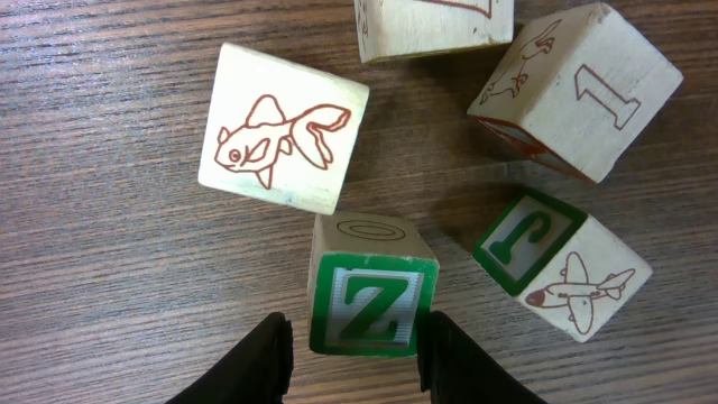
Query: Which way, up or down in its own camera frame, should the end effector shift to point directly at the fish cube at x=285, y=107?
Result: up
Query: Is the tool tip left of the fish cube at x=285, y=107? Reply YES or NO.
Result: NO
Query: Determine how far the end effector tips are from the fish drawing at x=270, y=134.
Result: 55 millimetres
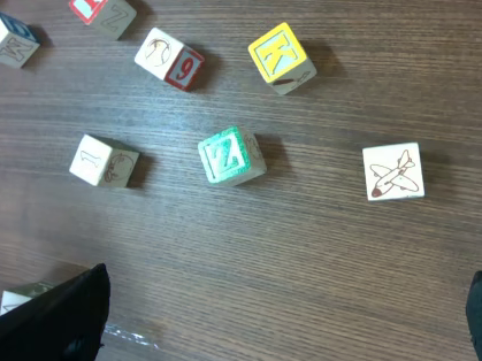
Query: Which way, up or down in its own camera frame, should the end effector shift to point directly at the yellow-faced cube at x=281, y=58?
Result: up
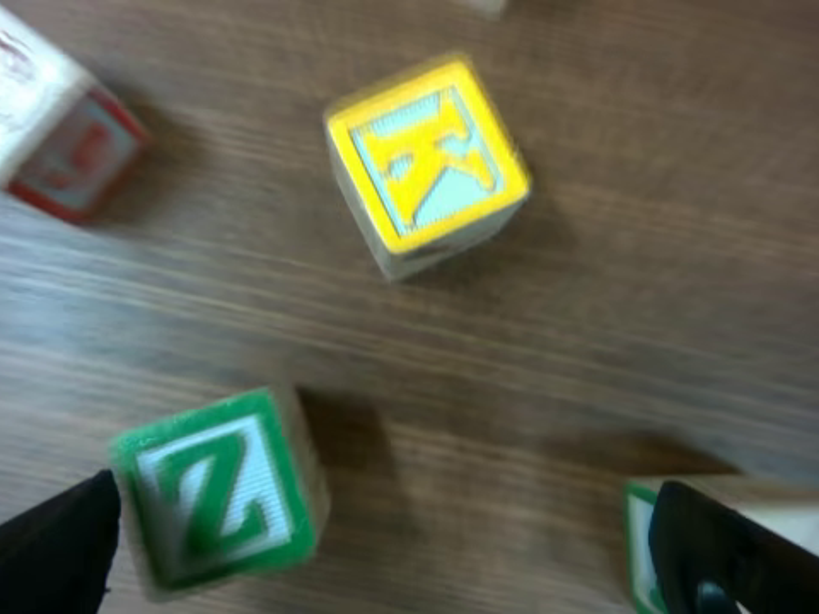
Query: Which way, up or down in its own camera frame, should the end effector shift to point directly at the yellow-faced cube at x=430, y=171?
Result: up
